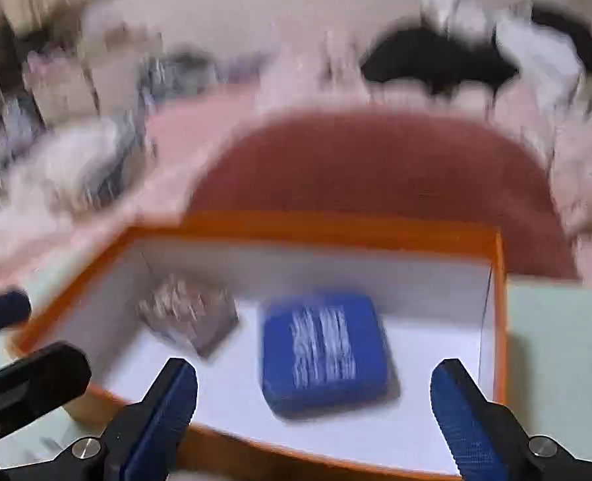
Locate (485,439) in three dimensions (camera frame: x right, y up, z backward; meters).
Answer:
(0.039, -0.040, -0.069)

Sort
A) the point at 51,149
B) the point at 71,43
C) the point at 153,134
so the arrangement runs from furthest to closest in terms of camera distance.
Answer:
1. the point at 71,43
2. the point at 153,134
3. the point at 51,149

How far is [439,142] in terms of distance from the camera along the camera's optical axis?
294 mm

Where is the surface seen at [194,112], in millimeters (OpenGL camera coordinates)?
(-328, 417, -1243)

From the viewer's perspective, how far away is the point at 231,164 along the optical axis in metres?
0.347

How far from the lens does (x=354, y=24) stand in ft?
3.905

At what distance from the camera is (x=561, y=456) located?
0.193ft

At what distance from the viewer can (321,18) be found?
1219 millimetres

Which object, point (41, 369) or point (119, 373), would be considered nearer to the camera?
point (41, 369)

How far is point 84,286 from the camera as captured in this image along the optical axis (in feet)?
0.761

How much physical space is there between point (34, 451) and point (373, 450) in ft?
0.685

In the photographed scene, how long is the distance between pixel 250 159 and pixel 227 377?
0.619 ft

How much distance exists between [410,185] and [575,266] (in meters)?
0.146

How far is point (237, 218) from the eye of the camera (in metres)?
0.238

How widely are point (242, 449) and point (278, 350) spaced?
92 millimetres

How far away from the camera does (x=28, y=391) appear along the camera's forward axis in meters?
0.094

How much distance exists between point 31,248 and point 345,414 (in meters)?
0.859

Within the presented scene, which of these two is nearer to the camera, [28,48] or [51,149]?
[51,149]

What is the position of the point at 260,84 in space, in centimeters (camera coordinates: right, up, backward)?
(-11.5, 50.3, -123.3)

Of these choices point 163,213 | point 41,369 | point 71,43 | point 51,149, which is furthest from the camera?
point 71,43

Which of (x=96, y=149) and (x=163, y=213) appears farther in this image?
(x=96, y=149)

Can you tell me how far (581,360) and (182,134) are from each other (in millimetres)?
1107

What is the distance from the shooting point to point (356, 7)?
115.2 centimetres
